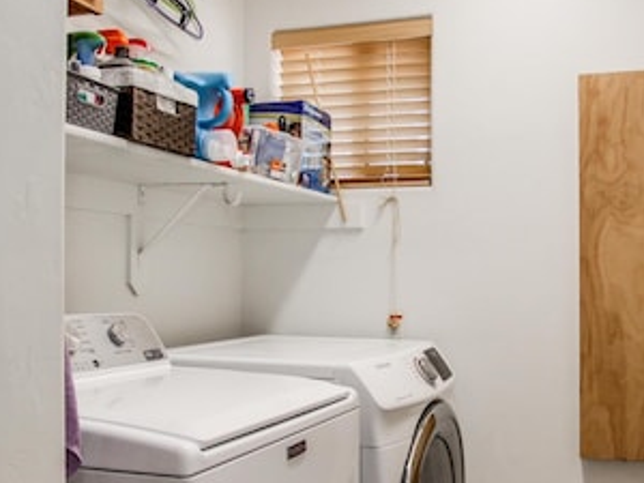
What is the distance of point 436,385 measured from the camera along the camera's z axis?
2051 millimetres

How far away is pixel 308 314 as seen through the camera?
2.68m

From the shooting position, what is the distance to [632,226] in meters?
2.15

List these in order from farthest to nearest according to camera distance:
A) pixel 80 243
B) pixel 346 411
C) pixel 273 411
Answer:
pixel 80 243
pixel 346 411
pixel 273 411

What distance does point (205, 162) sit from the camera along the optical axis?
185 cm

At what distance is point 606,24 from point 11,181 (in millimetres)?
2069

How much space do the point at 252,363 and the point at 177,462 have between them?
2.52 feet

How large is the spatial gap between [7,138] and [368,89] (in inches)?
76.9

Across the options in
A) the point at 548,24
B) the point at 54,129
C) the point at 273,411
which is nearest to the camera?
the point at 54,129

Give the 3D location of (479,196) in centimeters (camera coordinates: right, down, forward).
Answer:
(59, -16, 244)

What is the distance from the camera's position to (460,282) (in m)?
2.44

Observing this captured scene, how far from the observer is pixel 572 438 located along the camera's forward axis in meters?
2.25

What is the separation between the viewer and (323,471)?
1.46m

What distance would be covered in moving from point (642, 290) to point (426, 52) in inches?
47.8

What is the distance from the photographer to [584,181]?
222cm

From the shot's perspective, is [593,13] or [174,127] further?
[593,13]

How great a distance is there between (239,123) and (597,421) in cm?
153

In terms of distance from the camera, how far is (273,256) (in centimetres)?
275

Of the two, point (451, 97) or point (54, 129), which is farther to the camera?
point (451, 97)

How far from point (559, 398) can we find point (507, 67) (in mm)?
1206

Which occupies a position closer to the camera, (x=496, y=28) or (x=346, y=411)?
(x=346, y=411)

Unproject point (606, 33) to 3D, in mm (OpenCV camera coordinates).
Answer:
(1001, -732, 2289)

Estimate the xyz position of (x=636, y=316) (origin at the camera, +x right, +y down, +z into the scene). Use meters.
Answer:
(1.05, 0.25, 2.13)
